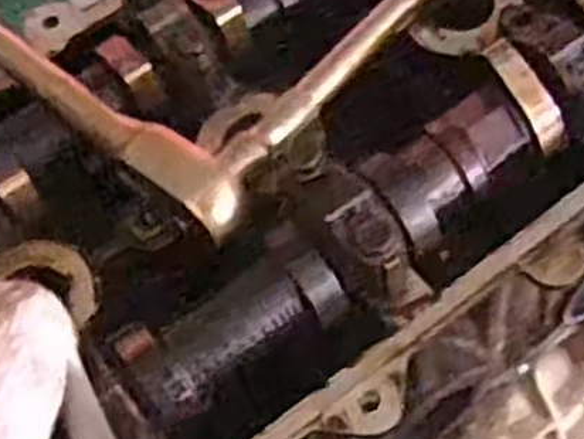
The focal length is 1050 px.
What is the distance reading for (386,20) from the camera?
0.346 m

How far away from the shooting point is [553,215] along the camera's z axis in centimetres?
31.9

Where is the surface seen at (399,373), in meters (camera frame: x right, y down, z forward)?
(0.031, 0.044, 0.300)

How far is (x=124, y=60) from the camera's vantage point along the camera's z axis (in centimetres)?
33.9

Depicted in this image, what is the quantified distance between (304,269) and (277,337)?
2.1 centimetres

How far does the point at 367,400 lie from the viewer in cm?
29.8

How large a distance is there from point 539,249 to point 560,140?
0.123ft

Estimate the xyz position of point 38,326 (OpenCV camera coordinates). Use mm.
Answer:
(-64, 27, 268)

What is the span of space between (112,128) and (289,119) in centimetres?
5.5

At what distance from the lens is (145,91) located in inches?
13.29

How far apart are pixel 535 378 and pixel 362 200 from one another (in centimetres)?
28.1

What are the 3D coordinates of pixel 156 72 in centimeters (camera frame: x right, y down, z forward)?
(-4.4, -4.8, 34.3)

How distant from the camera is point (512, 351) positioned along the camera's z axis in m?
0.391

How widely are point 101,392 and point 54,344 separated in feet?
0.068

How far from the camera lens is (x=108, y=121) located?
327 mm

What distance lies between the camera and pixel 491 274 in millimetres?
311

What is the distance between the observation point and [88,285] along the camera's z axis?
32.7 cm

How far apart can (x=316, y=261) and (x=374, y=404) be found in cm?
4.4
